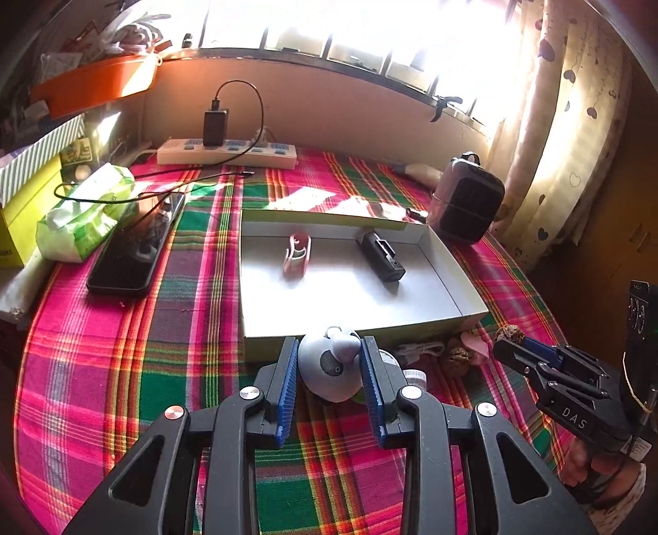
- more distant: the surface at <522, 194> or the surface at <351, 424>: the surface at <522, 194>
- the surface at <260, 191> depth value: 13.1 inches
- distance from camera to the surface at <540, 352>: 6.1 inches
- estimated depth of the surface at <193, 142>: 14.5 inches
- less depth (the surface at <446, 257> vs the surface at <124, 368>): the surface at <124, 368>
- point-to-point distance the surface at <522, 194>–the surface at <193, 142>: 27.5 inches
